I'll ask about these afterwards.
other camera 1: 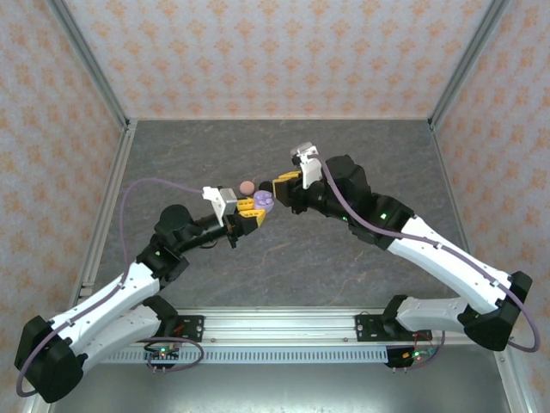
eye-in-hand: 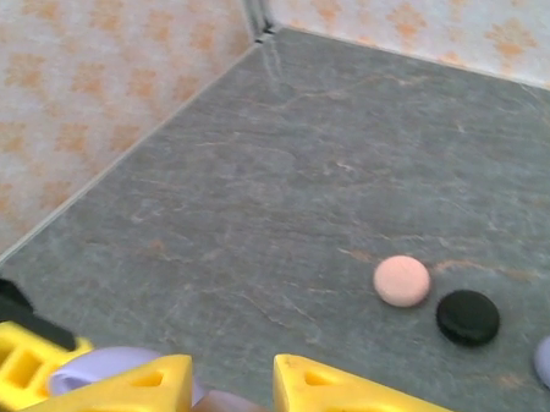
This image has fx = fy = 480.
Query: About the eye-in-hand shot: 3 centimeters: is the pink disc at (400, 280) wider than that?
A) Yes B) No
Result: A
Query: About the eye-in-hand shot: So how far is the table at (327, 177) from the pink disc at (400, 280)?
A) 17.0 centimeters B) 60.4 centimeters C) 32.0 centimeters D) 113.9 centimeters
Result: A
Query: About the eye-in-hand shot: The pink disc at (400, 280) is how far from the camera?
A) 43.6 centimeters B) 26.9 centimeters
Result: A
